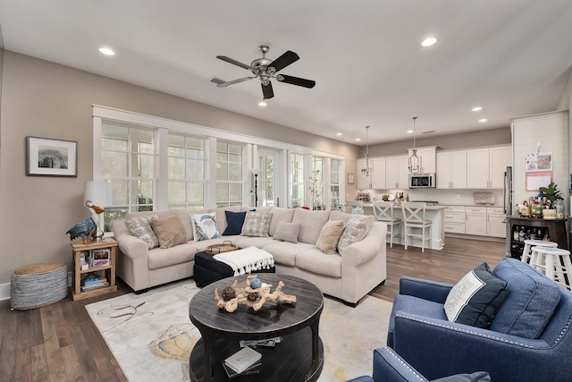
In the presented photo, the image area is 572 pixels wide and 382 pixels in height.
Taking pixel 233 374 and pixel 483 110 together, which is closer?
pixel 233 374

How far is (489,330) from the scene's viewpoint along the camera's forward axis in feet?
4.07

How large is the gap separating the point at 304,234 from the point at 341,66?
7.93ft

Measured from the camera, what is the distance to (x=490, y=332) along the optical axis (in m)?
1.19

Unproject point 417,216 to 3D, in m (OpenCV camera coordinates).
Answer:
(2.78, 0.55, 5.38)

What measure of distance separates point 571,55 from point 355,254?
143 inches

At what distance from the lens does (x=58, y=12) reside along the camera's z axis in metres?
2.36

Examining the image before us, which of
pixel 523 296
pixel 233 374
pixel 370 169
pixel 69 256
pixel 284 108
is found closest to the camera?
pixel 523 296

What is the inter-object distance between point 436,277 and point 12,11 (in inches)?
222

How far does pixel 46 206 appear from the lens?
3234 mm

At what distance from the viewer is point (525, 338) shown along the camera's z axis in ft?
3.72

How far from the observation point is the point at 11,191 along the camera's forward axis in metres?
3.03

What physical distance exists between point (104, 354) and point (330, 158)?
691 centimetres

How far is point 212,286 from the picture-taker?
2.12 metres

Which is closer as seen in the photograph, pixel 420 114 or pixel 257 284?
pixel 257 284

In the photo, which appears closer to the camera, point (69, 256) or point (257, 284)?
point (257, 284)

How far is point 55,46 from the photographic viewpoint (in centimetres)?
294

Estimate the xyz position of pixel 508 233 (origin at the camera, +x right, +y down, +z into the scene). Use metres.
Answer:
(3.88, 0.75, 4.45)

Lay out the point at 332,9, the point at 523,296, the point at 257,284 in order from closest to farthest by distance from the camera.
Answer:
1. the point at 523,296
2. the point at 257,284
3. the point at 332,9

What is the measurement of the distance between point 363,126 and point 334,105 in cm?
192

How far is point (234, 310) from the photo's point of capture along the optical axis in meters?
1.69

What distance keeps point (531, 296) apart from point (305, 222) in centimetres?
291

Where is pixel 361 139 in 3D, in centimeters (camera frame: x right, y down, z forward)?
(239, -164, 807)
